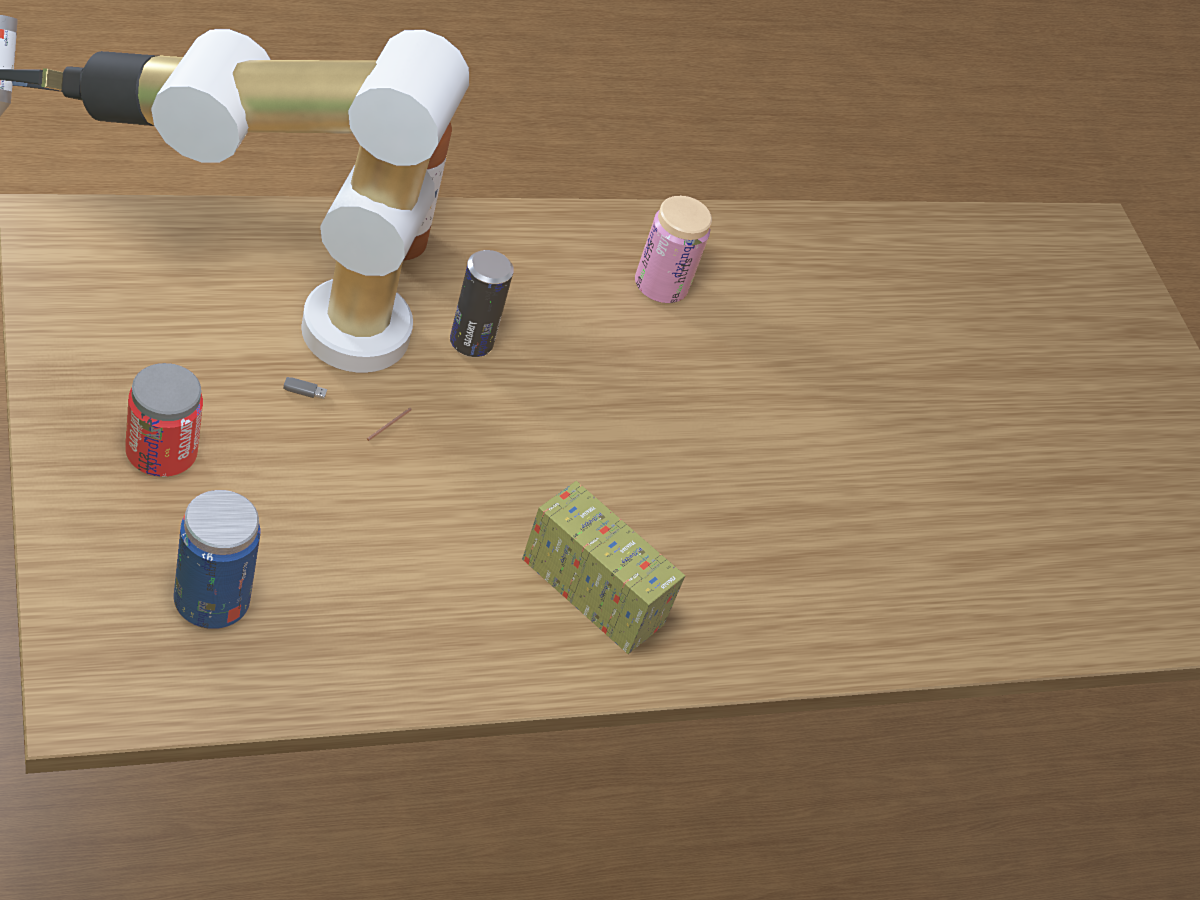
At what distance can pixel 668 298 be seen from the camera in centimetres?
241.4

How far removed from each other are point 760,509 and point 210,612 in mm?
656

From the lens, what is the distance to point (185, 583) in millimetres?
1927

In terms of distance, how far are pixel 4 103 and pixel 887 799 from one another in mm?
1737

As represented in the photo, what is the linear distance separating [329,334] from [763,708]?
65.0 centimetres

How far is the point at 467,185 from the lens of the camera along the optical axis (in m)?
3.779

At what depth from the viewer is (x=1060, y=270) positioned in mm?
2643

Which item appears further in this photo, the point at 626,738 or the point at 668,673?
the point at 626,738

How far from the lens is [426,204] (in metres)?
2.136

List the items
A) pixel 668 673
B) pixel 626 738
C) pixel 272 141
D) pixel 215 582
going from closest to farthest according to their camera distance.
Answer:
pixel 215 582
pixel 668 673
pixel 626 738
pixel 272 141

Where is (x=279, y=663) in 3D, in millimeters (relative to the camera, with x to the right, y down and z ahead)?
(-325, 217, 1967)

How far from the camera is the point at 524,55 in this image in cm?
407.4

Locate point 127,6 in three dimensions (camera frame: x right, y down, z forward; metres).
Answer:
(-0.948, -0.889, 3.890)

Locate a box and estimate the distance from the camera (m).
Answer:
(602, 566), 2.024 m

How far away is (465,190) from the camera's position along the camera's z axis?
3768 millimetres

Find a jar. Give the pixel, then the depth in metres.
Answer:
(163, 420), 2.010 metres

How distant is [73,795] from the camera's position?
2.774 m

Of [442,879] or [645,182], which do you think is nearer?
[442,879]

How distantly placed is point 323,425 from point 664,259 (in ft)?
1.571
